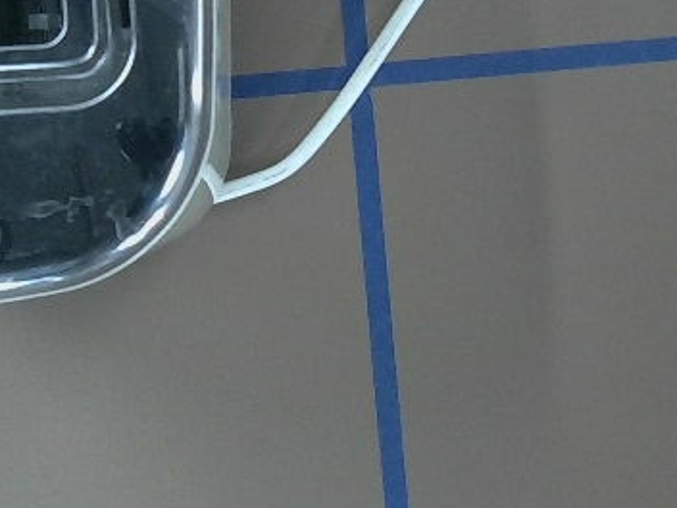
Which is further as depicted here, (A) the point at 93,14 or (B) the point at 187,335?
(B) the point at 187,335

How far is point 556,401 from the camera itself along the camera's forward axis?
0.393 metres

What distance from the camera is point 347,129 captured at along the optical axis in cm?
37.8

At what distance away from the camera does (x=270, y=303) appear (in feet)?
1.247

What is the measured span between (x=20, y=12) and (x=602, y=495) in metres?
0.308

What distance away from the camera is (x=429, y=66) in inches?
14.91

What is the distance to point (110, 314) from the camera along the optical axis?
1.230 feet

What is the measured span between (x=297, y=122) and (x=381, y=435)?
0.138m

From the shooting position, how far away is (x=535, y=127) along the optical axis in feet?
1.260

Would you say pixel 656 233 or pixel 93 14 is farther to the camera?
pixel 656 233

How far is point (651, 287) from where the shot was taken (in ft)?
1.288

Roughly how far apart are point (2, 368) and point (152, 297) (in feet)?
0.232

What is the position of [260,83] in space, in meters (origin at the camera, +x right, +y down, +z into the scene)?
(-0.033, -0.072, 0.374)

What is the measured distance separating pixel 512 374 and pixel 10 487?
8.63 inches

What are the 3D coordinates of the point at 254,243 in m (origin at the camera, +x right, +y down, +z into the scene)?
(-0.036, -0.004, 0.378)

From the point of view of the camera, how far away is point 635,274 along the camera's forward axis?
392 mm

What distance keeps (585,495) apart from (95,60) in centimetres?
29.6

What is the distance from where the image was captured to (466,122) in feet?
1.252

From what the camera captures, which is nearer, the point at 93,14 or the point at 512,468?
the point at 93,14

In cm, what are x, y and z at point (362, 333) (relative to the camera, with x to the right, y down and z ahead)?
(1.0, 3.4, 38.4)

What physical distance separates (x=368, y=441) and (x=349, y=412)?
15 mm
